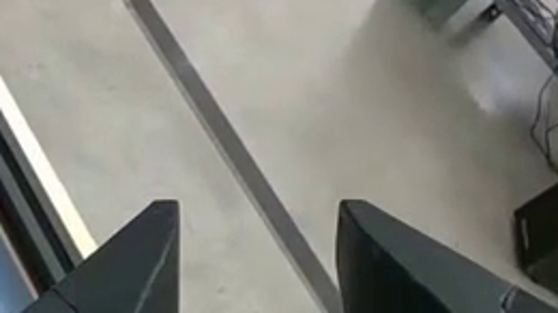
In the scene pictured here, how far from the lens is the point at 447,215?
2192 millimetres

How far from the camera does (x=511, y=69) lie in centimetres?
310.6

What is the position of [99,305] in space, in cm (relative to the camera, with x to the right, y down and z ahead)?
(-1.8, 1.5, 7.0)

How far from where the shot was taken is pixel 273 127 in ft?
6.374

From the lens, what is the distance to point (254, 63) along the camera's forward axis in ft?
6.757

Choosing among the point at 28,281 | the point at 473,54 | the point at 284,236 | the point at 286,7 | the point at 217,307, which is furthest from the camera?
the point at 473,54

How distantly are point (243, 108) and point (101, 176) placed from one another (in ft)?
1.768

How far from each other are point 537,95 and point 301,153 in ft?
5.181

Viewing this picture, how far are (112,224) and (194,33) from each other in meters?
0.730

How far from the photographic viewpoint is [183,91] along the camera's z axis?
1.801 meters

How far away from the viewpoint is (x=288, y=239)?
172.3cm

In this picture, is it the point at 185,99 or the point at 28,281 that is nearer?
the point at 28,281

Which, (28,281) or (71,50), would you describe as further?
(71,50)

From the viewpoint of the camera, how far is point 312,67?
7.323 ft

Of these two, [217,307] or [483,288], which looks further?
[217,307]

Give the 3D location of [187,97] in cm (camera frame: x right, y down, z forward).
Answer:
(-23.9, -15.4, 180.2)

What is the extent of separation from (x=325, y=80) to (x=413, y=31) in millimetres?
721

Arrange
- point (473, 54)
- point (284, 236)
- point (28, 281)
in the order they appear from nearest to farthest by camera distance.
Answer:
point (28, 281), point (284, 236), point (473, 54)

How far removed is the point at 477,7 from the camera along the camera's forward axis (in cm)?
329.2

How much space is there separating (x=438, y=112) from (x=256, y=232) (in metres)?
1.107

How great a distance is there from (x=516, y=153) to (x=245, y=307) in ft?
5.002

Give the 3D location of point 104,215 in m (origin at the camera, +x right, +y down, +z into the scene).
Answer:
(-0.367, 0.123, 1.443)

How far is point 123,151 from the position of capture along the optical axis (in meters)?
1.569
